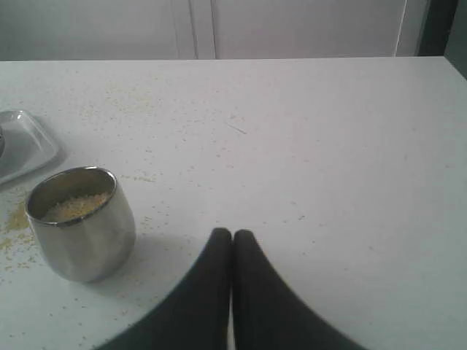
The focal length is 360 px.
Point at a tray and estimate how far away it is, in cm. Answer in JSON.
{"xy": [25, 146], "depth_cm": 49.8}
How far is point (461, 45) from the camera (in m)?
0.969
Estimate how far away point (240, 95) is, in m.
0.587
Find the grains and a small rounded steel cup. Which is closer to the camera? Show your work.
Grains: pixel (73, 205), depth ≈ 31.1 cm
Small rounded steel cup: pixel (82, 222), depth ≈ 27.1 cm
Compare the depths: 27.1 < 31.1
Answer: small rounded steel cup
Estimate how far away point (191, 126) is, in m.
0.514
